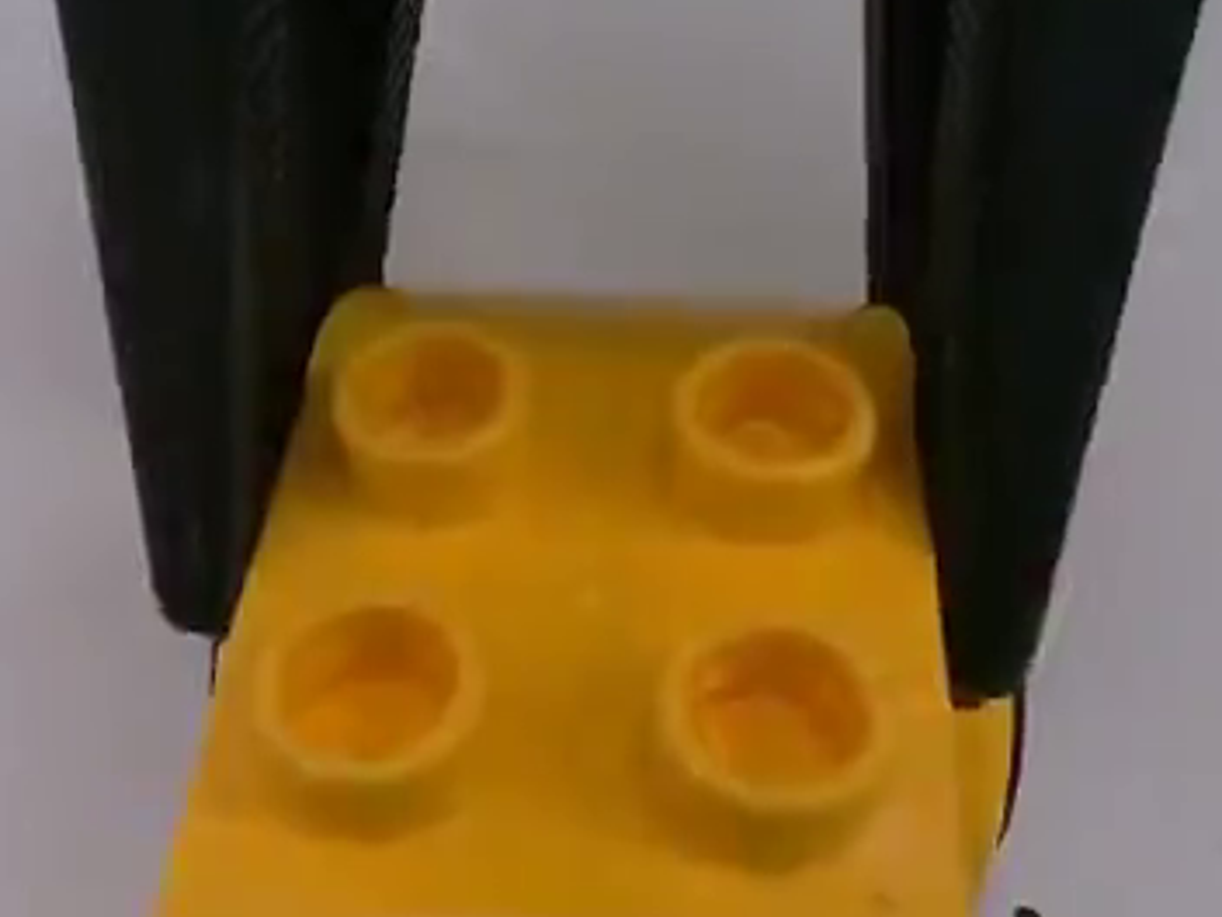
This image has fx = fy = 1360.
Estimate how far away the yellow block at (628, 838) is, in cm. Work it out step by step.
True span ≈ 3.3 cm
Edges: (178, 838), (973, 838)
Span in pixels = 973 - 178 = 795 px
Depth = focal length × true span / span in pixels = 1360 × 3.3 / 795 = 5.6 cm
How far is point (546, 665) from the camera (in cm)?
6.1
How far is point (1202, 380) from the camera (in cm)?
14.9
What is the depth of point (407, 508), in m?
0.07
